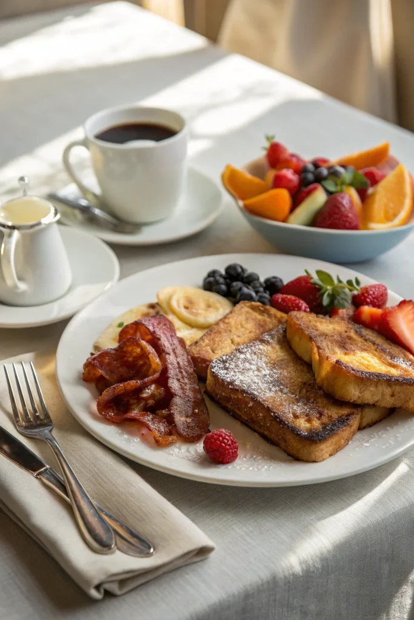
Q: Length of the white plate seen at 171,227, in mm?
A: about 147 mm
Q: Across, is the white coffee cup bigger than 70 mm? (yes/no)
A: yes
